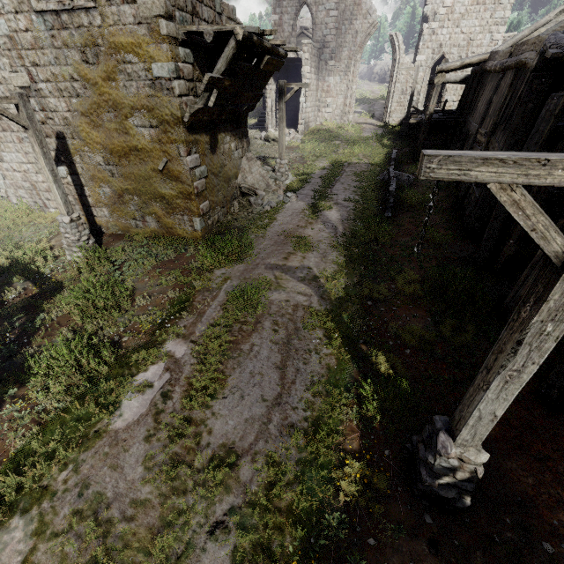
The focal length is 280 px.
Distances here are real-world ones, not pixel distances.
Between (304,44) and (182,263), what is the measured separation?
74.0 ft

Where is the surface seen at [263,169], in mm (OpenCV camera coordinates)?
(-1034, -6431, 16141)

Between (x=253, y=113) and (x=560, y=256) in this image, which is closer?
(x=560, y=256)

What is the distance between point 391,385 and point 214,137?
10471 millimetres

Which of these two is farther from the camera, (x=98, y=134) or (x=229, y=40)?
(x=98, y=134)

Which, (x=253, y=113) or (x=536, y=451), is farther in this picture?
(x=253, y=113)

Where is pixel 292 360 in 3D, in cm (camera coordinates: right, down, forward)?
(22, 174, 621)

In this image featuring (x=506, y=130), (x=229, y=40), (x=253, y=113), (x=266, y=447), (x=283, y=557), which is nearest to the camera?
(x=283, y=557)

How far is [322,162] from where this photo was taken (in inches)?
739

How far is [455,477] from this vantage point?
3.90 metres

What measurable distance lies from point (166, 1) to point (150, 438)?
10462 millimetres

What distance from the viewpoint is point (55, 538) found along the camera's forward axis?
12.6 ft

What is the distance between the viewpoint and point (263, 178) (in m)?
14.5

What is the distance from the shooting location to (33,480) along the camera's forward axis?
446cm

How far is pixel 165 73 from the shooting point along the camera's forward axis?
26.8 feet

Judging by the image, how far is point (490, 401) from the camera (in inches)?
125

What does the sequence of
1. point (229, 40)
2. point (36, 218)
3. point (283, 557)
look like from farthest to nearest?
point (36, 218) > point (229, 40) > point (283, 557)

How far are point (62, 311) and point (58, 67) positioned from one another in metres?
7.63

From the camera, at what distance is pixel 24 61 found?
29.5 ft

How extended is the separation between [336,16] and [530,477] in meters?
32.7

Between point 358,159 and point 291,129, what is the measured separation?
31.9 feet

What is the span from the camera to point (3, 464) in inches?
187

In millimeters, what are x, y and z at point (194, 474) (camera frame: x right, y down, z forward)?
(-1392, 3057, 4477)
